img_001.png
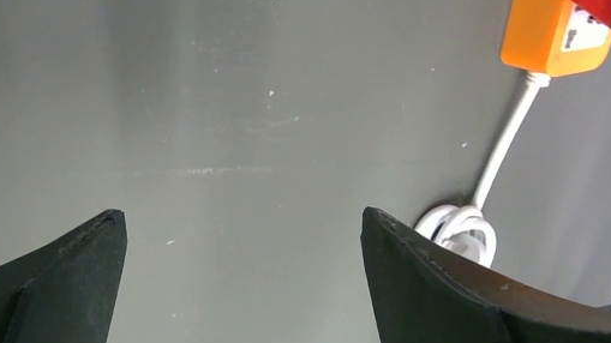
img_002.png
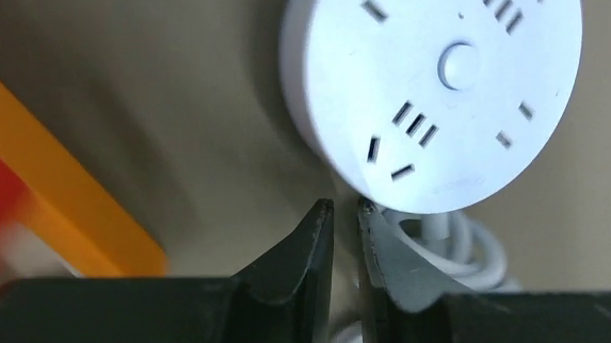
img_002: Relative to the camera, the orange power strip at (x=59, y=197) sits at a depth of 10.4 centimetres.
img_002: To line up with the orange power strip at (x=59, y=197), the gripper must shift left.
